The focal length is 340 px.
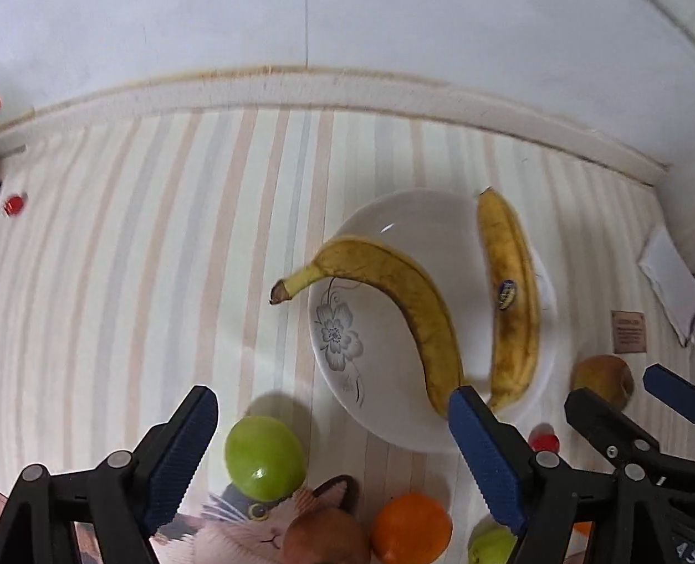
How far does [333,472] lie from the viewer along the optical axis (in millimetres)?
226

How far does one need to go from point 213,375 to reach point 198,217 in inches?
5.46

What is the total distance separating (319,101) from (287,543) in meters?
0.390

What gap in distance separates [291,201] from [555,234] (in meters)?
0.267

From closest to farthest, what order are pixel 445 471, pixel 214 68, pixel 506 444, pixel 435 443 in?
1. pixel 506 444
2. pixel 435 443
3. pixel 445 471
4. pixel 214 68

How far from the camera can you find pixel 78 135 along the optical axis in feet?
0.976

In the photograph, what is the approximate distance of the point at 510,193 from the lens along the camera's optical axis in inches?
12.34

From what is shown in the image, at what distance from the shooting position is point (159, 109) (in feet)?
0.991

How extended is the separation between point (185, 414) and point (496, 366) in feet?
0.734

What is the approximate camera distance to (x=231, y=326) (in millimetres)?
252

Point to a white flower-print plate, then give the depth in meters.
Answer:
[368,419], 0.214 meters

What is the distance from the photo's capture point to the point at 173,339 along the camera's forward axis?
24.5 centimetres

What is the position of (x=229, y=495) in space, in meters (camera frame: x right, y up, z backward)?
(-0.090, -0.165, -0.213)

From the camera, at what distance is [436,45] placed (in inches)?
9.87

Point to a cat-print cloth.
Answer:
(240, 540)

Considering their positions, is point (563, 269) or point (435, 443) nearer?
point (435, 443)

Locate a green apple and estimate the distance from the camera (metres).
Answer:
[265, 458], 0.185 metres

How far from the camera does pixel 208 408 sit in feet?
0.321

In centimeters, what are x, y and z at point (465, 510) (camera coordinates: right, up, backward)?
(10.1, -18.8, -22.3)

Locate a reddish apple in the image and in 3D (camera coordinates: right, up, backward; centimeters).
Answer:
(326, 546), at (-1.1, -16.4, -16.4)

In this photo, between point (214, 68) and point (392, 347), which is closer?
point (392, 347)
